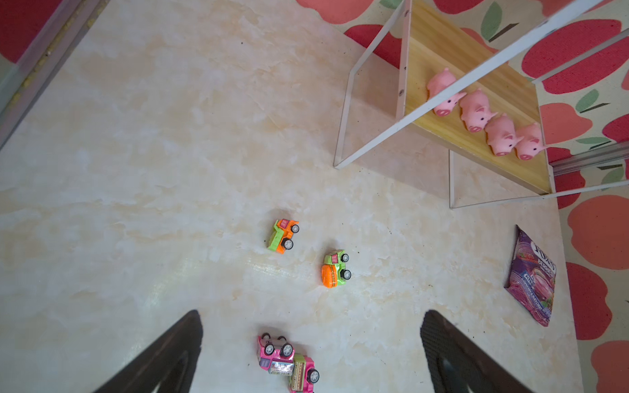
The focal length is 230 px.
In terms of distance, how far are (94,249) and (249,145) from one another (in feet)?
0.708

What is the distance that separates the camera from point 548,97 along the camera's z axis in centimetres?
54.3

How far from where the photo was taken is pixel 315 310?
0.337m

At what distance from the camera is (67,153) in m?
0.261

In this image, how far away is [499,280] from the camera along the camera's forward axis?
0.508m

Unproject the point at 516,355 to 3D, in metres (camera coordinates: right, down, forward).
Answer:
(0.416, 0.306, 0.479)

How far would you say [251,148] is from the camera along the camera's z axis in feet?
1.143

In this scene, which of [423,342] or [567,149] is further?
[567,149]

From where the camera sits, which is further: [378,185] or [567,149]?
[567,149]

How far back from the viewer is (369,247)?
396 millimetres

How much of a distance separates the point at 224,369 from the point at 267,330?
60mm

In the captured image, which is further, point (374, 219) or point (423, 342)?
point (374, 219)

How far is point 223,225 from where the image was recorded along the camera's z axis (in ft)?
1.021

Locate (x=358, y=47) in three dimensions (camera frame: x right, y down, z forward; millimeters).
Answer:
(94, -302, 485)

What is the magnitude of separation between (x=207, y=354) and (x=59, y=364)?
135mm

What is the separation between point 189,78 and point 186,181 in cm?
14.7

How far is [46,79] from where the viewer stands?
0.267 metres

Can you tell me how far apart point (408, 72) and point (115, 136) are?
37.0 centimetres

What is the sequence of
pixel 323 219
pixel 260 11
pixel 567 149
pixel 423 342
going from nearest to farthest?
pixel 423 342 < pixel 323 219 < pixel 260 11 < pixel 567 149

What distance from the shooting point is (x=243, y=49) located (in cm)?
37.6

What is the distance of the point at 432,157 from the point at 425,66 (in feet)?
0.852

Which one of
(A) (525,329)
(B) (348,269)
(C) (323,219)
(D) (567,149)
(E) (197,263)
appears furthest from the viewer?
(D) (567,149)

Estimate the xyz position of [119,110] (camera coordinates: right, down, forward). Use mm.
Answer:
(-252, -104, 290)
